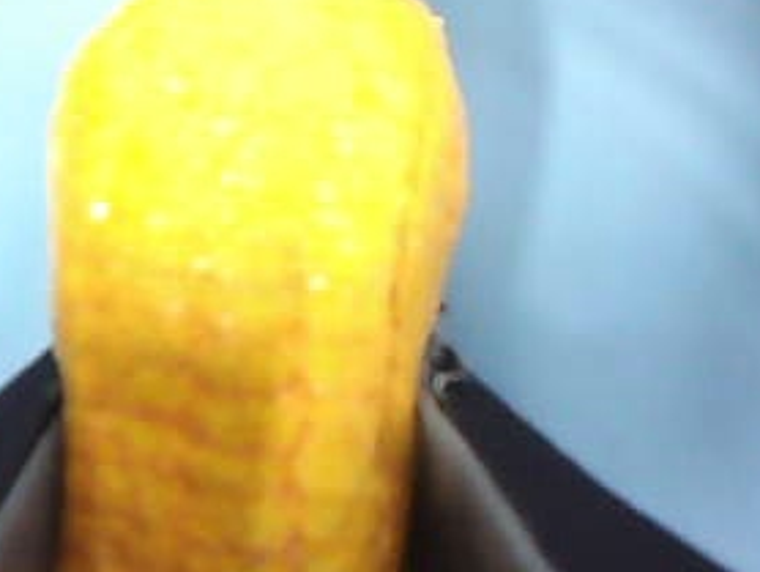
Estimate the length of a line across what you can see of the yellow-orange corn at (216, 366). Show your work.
Actual size ~ 3.3 cm
Endpoints: (58, 366), (422, 366)
Size in pixels = 422 - 58 = 364 px
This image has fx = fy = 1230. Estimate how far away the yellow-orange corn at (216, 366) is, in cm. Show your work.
Depth = focal length * actual size / size in pixels = 1230 * 3.3 / 364 = 11.2 cm
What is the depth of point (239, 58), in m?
0.108
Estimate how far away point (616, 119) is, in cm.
14.4
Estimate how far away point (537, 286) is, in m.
0.143
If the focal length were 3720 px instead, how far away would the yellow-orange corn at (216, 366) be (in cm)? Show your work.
Depth = focal length * actual size / size in pixels = 3720 * 3.3 / 364 = 33.7 cm
